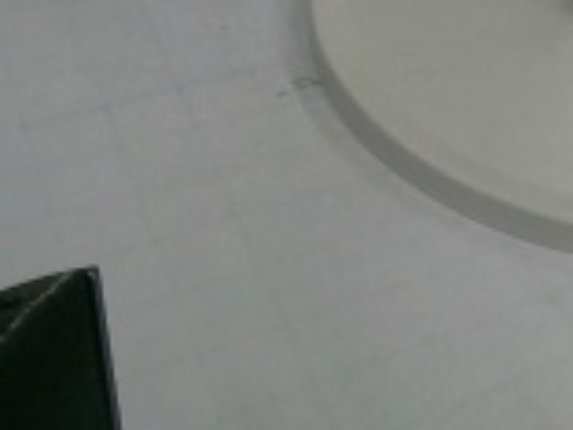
Question: what is distance of point 449,424 to the camera
A rough figure will do.
Answer: roughly 188 mm

Question: depth from camera for point 391,170
A rough figure will do.
Answer: roughly 243 mm

Question: Would point 240,207 be more than 100 mm from the camera in this shot? Reply YES or NO.
Answer: YES

Question: Find the distance between point 262,281 and the camera. A rough figure will do.
Answer: roughly 217 mm

Question: Which would the camera see as farther away: point 71,126 or point 236,424?
Answer: point 71,126

Question: For the log: distance between point 236,424 and point 240,207? A rough figure will do.
Answer: roughly 68 mm

Question: depth of point 391,152
A rough figure will do.
Answer: roughly 240 mm

Question: Distance between point 449,424 and point 262,281 please
A rough figure will do.
Answer: roughly 63 mm

